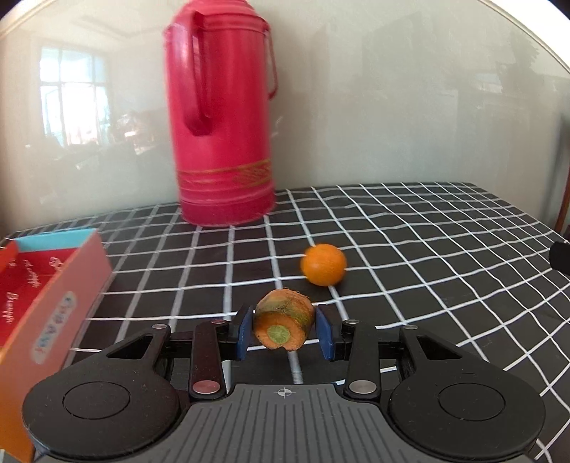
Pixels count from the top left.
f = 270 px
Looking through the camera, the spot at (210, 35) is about 22.6 cm away.
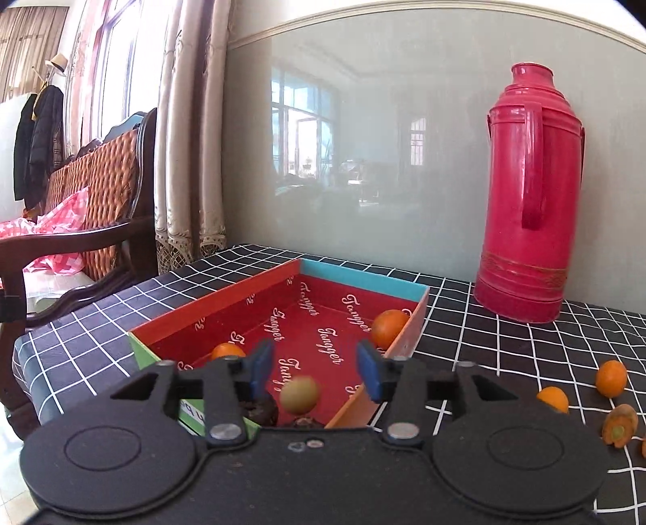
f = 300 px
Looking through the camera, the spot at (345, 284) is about 35.4 cm away.
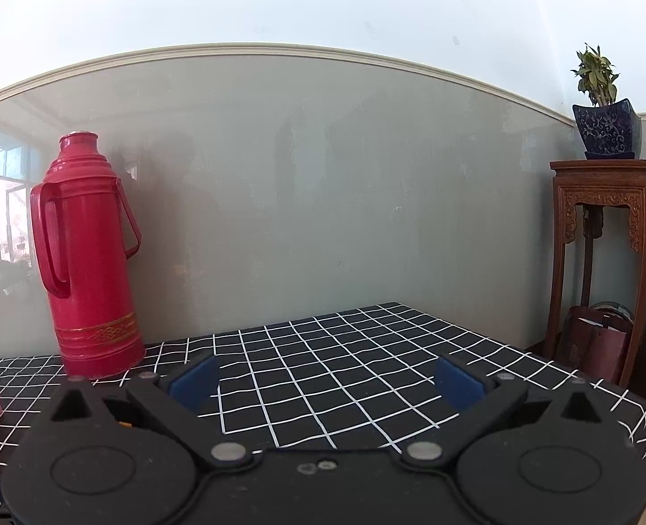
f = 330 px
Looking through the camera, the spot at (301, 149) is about 60.6 cm away.
